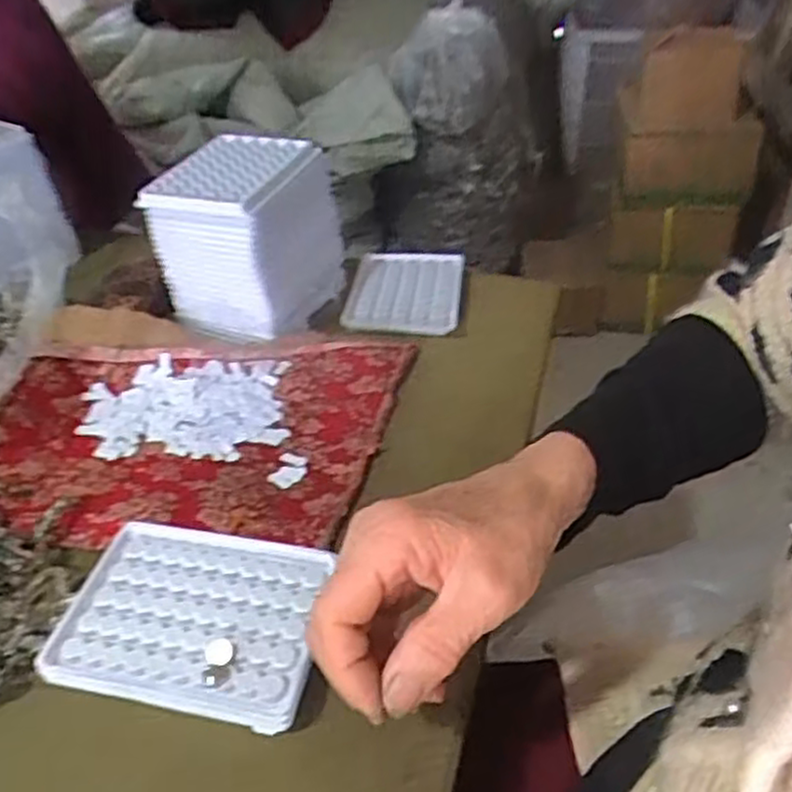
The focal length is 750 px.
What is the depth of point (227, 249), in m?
0.557
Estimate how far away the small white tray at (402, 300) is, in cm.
66.2
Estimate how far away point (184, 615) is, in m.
0.379
